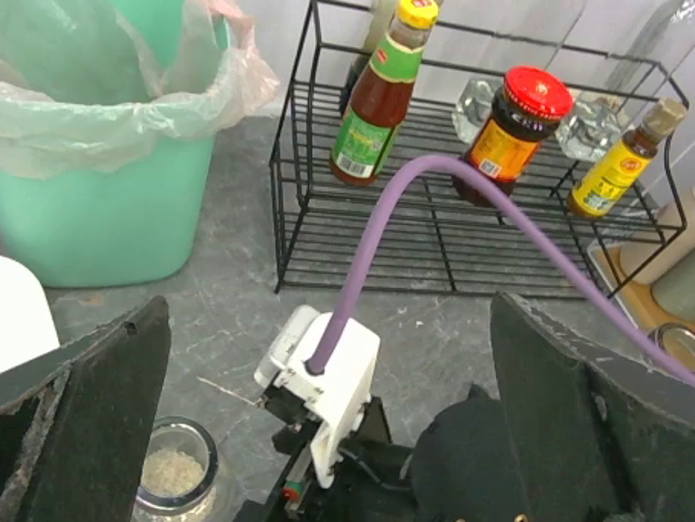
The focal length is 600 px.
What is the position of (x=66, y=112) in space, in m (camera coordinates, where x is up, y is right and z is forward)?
(0.100, -0.189, 0.394)

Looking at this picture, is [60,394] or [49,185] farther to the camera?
[49,185]

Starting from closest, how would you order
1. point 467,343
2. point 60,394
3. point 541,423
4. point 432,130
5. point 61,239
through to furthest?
point 60,394 → point 541,423 → point 61,239 → point 467,343 → point 432,130

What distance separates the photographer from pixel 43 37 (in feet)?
1.753

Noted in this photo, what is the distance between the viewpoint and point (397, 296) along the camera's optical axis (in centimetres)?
71.1

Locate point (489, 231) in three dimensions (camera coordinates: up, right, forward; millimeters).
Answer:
(40, 191, 815)

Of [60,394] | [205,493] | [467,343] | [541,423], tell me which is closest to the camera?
[60,394]

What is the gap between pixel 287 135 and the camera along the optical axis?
0.822 meters

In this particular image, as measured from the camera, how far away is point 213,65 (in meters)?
0.509

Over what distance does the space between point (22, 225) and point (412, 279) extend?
425mm

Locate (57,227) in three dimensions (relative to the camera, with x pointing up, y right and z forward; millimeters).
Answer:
(29, -250, 509)

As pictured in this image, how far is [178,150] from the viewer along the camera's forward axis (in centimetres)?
46.7

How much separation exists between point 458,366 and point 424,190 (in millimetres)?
263

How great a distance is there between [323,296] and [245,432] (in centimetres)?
18.0

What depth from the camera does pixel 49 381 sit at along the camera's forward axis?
0.091 metres

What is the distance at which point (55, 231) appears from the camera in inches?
20.21

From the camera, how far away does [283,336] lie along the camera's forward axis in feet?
0.929

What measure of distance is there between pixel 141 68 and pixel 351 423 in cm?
41.5

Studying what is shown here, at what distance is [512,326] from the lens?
132 millimetres

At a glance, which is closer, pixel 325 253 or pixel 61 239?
pixel 61 239

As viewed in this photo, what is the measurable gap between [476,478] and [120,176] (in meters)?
0.362

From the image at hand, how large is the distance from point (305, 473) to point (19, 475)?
23.0 centimetres

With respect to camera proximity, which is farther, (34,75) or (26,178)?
(34,75)
